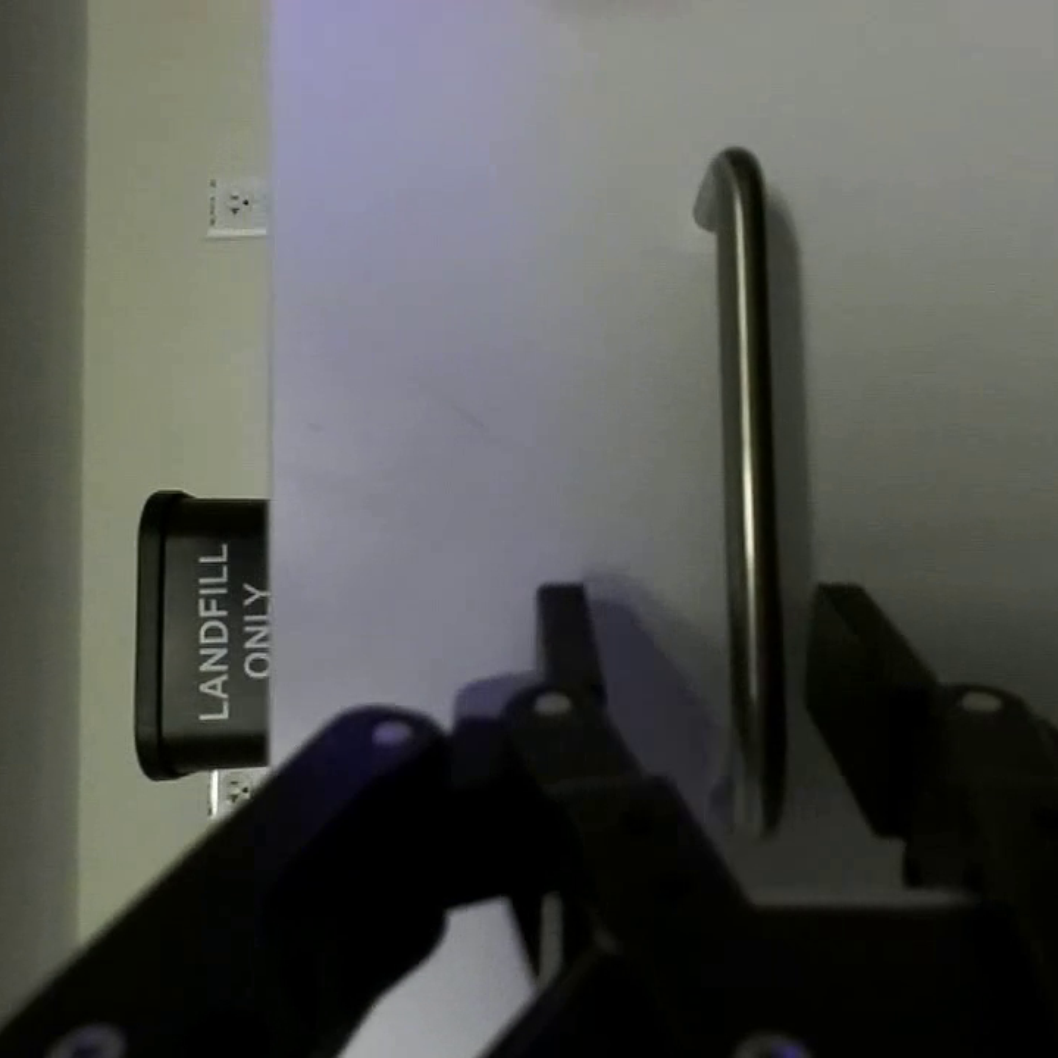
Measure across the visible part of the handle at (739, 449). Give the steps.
Real size ≈ 10.5 cm
Edge pixels: (727, 150), (755, 833)
Size in pixels = √((755 − 727)² + (833 − 150)²) = 684 px
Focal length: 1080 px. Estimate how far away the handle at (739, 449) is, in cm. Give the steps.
Depth = focal length × real size / size in pixels = 1080 × 10.5 / 684 = 16.6 cm
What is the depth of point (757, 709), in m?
0.161
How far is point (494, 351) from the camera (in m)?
0.178
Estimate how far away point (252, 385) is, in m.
1.098
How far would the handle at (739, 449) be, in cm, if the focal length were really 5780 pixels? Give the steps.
Depth = focal length × real size / size in pixels = 5780 × 10.5 / 684 = 88.7 cm
